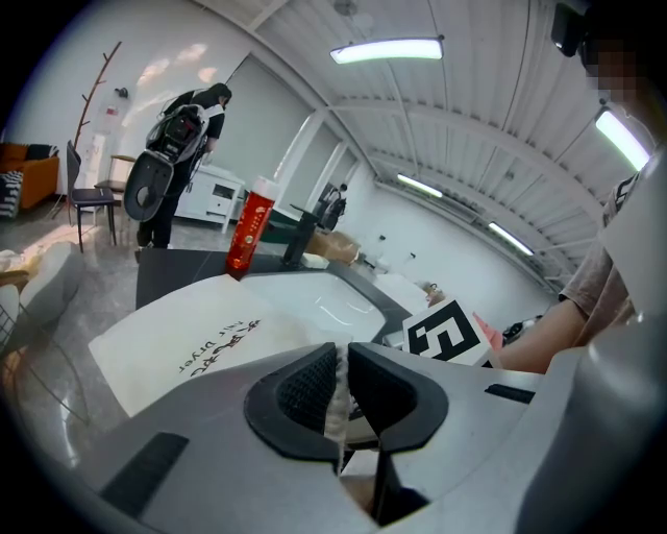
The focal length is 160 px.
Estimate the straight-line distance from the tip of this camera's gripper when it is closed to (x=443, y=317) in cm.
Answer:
8.0

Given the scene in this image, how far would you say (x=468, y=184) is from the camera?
250.6 centimetres

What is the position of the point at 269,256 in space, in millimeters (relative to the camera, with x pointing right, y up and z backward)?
(-225, 34, -483)

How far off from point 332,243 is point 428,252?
3.10 meters

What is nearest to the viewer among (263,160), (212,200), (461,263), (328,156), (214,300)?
(214,300)

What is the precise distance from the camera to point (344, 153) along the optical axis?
11.522 feet

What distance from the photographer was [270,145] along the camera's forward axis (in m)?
2.22

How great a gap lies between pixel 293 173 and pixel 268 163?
1.734ft

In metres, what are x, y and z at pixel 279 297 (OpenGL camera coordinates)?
(-0.143, -0.075, -0.362)

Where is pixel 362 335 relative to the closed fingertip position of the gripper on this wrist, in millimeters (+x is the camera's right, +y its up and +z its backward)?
(51, -127, -282)

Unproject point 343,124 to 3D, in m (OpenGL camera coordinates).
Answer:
(0.086, 3.118, -2.777)

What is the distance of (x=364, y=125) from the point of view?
268.4 cm

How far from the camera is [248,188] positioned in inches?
94.53

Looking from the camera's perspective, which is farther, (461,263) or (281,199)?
(461,263)

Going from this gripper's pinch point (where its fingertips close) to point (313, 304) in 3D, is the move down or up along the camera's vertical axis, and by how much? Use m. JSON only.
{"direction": "down", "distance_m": 0.048}

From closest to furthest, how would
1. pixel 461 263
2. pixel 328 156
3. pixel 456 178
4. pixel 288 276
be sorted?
pixel 288 276 → pixel 456 178 → pixel 328 156 → pixel 461 263

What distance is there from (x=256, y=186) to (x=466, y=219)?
4.88 m

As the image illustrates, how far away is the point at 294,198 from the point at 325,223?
1034mm

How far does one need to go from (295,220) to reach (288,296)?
8.187 feet

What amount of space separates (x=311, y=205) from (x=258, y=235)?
11.938 ft

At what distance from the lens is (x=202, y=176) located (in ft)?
4.46

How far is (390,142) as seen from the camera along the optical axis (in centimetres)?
286.1

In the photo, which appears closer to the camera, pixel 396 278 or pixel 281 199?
pixel 396 278

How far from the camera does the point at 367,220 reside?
522.3 centimetres

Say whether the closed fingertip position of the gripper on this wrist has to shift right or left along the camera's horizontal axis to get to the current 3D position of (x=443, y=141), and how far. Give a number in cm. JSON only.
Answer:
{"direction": "right", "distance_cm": 170.1}

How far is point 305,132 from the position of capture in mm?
2414
